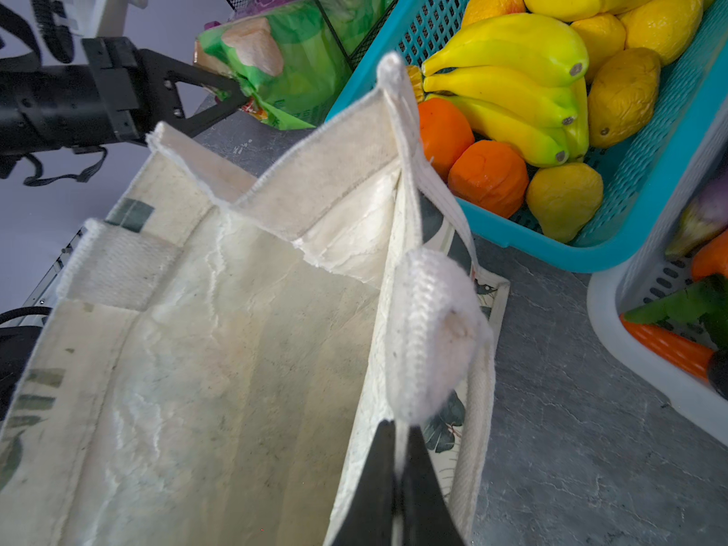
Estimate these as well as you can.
### camera to the spot at x=619, y=413 longer than camera to the spot at x=83, y=323?
yes

### camera to the spot at x=712, y=480 longer than camera to the spot at x=202, y=74?
no

### camera to the spot at x=563, y=114 longer than camera to the spot at x=638, y=367?
yes

### Tell me how far into the scene the spot at x=66, y=434 sits, measured from the camera. (Unit: centimeters) Digits only.
17.9

### Now find how far the spot at x=202, y=74 is from the spot at x=638, y=367. (Unit: centimeters) Digits only.
39.1

### Estimate the real-world distance between the spot at x=66, y=434 and the spot at x=619, y=413. (Unit: centimeters) Digits only.
36.4

### Estimate, in the real 3D scene, the distance from the spot at x=563, y=114 to the spot at x=83, y=323. (Unit: centimeters) Digits only.
32.0

